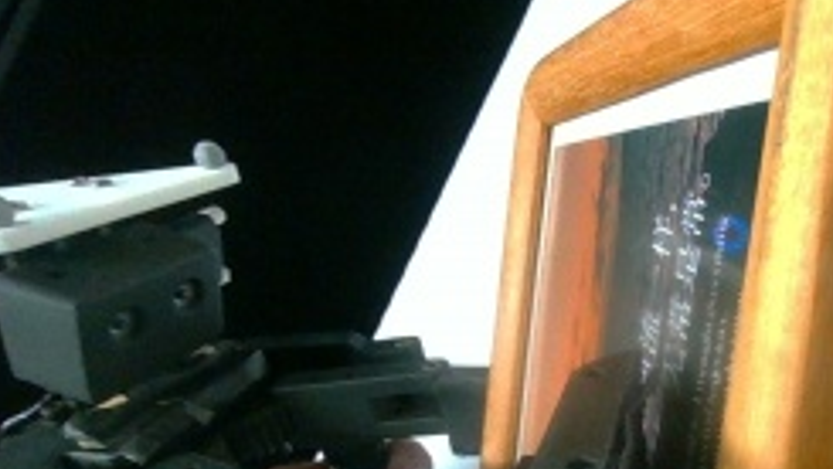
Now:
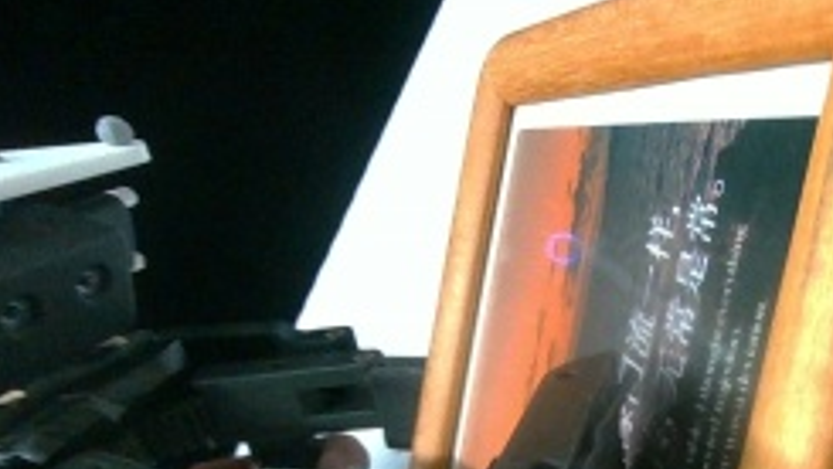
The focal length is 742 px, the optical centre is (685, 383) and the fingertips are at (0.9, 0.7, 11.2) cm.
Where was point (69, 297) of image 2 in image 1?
[167, 309]
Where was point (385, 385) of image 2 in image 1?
[450, 393]
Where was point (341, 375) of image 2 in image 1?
[410, 383]
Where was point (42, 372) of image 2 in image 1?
[143, 378]
